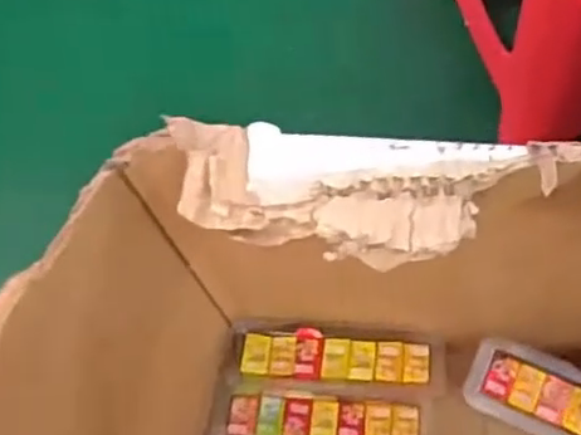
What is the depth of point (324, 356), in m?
0.516
